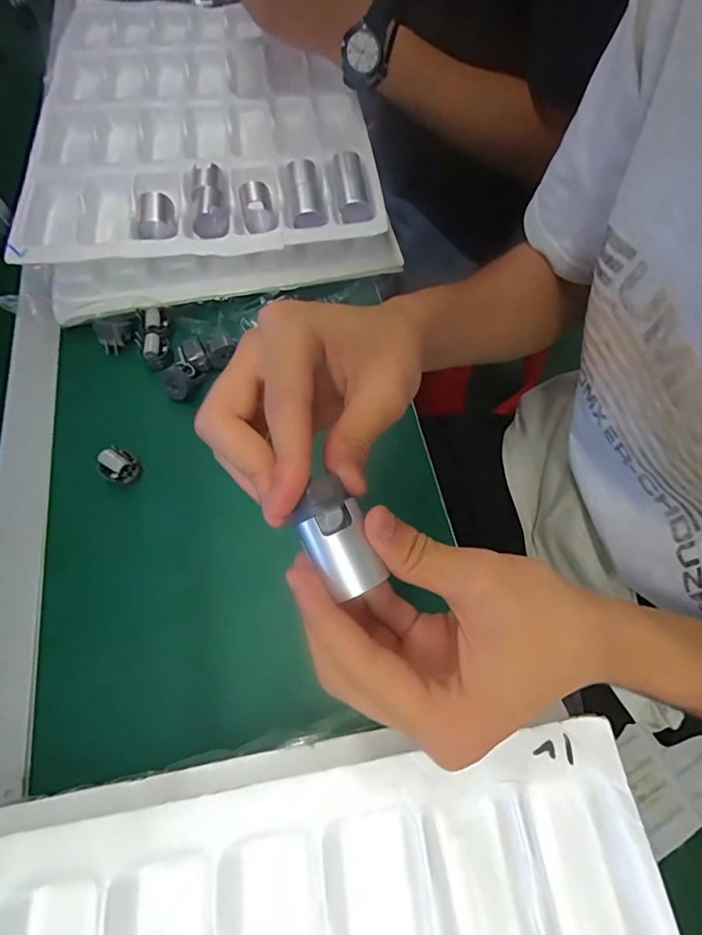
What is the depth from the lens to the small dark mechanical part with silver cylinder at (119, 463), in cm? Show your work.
Edges: (97, 465), (141, 465)
Actual span across the line of sight ≈ 3.4 cm
Apparent span = 141 - 97 = 44 px
Focal length ≈ 480 px
Depth = focal length · actual span / apparent span = 480 · 3.4 / 44 = 37.1 cm
